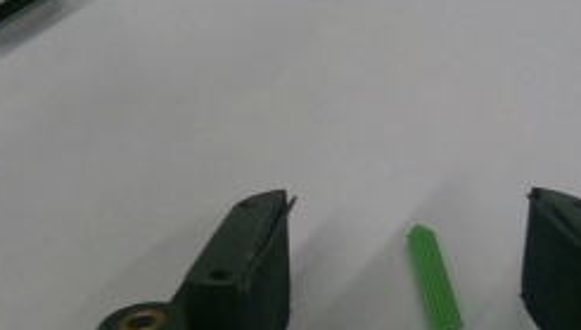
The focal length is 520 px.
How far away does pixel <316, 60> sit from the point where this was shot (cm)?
15.1
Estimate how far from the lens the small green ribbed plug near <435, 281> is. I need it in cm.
11.4
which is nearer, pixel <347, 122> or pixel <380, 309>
pixel <380, 309>
